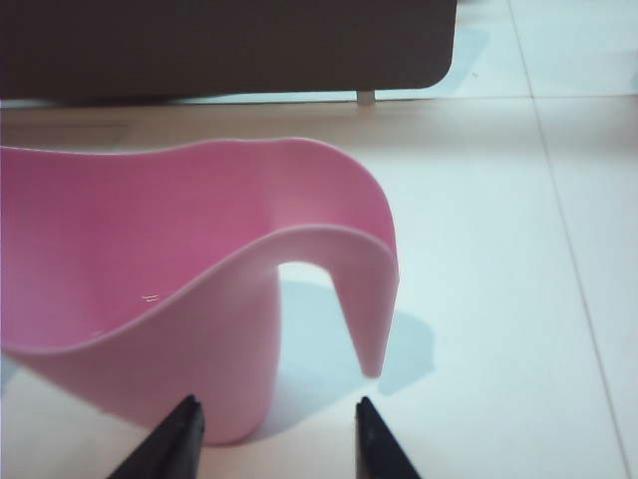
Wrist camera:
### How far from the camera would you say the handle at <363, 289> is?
21.4 centimetres

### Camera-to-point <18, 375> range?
39.2 centimetres

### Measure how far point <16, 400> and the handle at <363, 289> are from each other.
33.7 centimetres

